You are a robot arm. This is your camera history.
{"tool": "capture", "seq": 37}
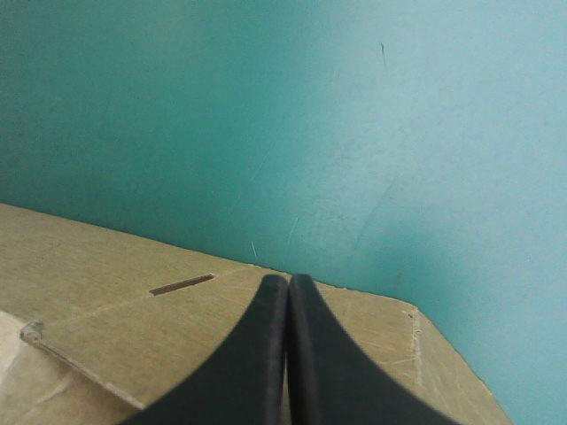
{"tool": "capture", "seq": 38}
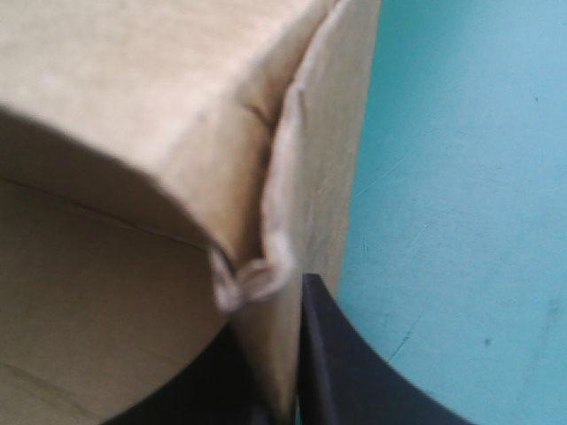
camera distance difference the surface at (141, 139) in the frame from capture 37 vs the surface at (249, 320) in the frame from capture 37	22.8 cm
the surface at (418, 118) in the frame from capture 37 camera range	27.0 cm
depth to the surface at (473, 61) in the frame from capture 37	27.0 cm
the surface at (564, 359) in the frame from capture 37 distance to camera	23.8 cm
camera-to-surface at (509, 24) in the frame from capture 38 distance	32.9 cm
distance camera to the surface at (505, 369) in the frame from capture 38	19.7 cm
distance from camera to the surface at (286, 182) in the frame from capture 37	28.8 cm
